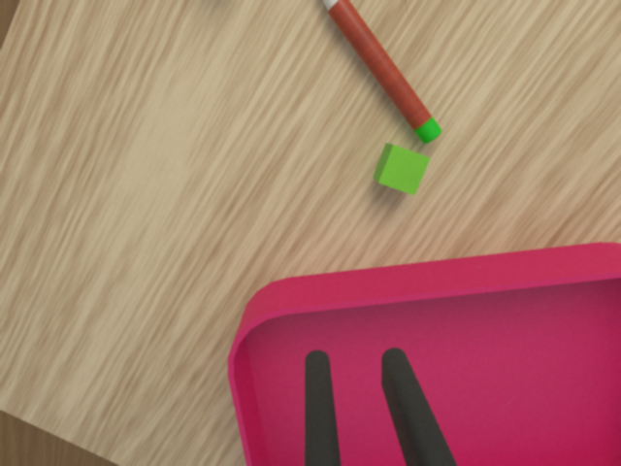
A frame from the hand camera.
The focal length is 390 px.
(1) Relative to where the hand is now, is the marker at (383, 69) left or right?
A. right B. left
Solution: A. right
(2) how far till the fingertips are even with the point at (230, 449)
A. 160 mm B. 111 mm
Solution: A. 160 mm
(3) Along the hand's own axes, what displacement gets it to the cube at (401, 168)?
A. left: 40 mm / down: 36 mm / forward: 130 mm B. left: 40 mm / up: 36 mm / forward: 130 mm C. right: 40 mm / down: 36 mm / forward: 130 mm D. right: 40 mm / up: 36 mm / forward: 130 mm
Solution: D. right: 40 mm / up: 36 mm / forward: 130 mm
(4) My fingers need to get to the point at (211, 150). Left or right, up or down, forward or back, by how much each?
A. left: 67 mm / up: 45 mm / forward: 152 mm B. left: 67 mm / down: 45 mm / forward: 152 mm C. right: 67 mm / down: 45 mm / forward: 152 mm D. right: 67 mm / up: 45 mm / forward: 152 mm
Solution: A. left: 67 mm / up: 45 mm / forward: 152 mm
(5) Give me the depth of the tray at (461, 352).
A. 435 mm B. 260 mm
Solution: B. 260 mm
